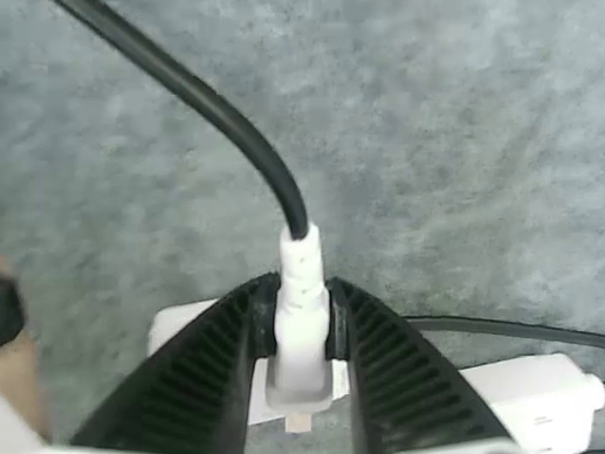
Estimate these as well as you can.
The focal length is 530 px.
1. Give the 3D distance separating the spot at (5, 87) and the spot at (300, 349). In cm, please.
8.5 cm
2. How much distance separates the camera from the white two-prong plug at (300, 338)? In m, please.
0.116 m
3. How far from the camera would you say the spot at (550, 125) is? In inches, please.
5.2 in
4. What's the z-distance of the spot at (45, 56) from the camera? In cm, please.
11.6 cm
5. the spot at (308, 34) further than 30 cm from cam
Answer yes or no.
no
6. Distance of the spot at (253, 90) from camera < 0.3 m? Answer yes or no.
yes
